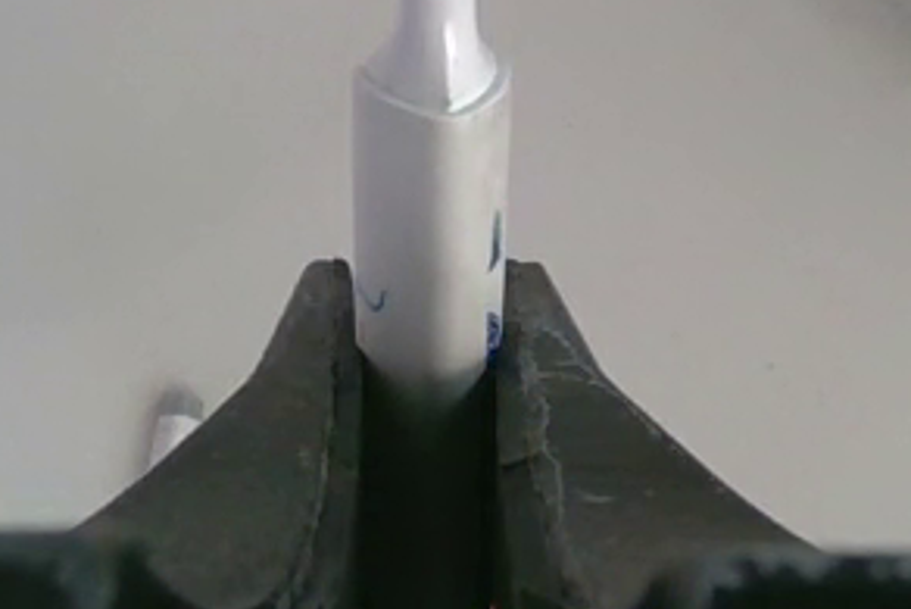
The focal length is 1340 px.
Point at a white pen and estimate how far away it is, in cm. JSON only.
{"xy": [432, 85], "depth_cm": 10.1}
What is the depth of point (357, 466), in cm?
9.8
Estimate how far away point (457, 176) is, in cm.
10.3
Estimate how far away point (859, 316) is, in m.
0.430
